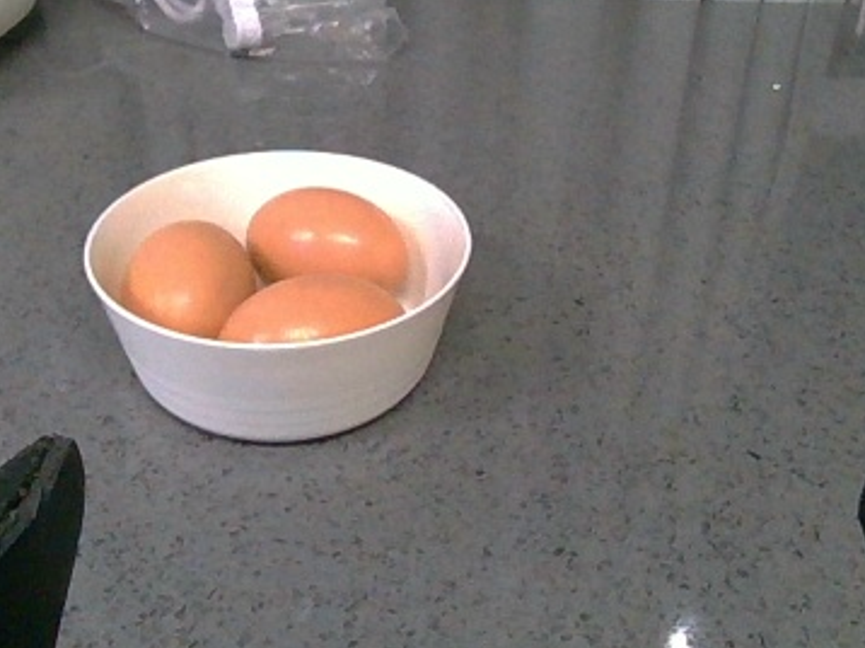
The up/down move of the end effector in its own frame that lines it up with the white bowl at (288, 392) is 9.3 cm down.
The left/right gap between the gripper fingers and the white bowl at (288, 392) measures 3.3 cm to the left.
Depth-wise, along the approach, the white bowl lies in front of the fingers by 13.0 cm.
